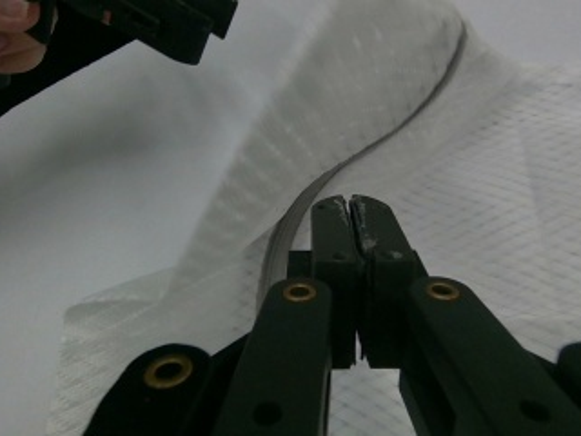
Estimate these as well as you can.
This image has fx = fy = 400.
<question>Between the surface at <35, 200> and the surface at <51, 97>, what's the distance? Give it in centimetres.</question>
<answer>12.8 cm</answer>
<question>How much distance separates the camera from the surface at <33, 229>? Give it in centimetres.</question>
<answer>28.3 cm or so.</answer>
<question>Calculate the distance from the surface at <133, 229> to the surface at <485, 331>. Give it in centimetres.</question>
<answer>Roughly 22.8 cm in a straight line.</answer>
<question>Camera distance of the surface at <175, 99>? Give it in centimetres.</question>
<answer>About 30.9 cm from the camera.</answer>
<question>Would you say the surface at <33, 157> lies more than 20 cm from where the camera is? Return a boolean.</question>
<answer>true</answer>
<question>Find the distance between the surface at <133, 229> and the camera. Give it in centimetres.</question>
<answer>Roughly 25.0 cm.</answer>
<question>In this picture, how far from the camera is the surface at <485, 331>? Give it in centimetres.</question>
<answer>Looks like 6.0 cm.</answer>
